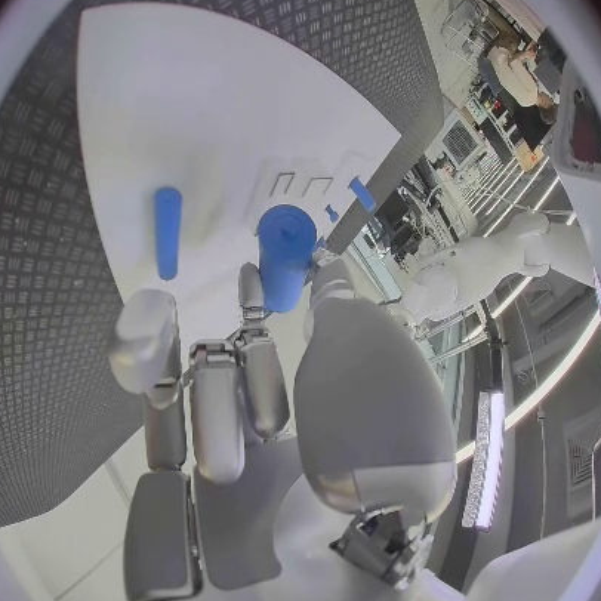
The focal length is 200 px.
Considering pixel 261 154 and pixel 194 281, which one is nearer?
pixel 261 154

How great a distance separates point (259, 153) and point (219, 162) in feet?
0.098

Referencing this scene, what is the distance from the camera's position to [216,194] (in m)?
0.116

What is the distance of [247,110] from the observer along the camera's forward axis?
8.7 centimetres

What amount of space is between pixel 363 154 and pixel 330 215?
80 mm

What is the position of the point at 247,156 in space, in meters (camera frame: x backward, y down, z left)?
(-0.112, -0.075, 0.033)

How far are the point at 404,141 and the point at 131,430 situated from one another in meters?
0.712

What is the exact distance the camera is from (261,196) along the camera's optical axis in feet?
0.502

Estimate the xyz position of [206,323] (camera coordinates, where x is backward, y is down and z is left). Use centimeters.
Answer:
(-25.0, 2.4, 12.8)

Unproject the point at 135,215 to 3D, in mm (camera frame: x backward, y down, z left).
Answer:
(-77, -37, 84)

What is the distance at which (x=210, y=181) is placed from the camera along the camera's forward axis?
0.343 feet

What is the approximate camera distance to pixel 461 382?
6.023 feet

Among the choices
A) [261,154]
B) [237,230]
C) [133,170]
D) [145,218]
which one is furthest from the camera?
[237,230]

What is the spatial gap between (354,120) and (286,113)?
9.3cm

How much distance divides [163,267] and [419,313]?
1.241ft

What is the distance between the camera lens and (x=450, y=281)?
11.92 inches

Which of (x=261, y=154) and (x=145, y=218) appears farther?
(x=261, y=154)

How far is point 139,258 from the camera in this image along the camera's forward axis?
97mm

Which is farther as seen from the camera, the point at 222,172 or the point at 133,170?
the point at 222,172

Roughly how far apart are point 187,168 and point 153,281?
7.4cm

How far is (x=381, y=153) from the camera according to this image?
0.267 meters

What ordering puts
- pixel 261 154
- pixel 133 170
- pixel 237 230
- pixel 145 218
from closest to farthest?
pixel 133 170
pixel 145 218
pixel 261 154
pixel 237 230

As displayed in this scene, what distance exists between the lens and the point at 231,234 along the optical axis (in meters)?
0.162
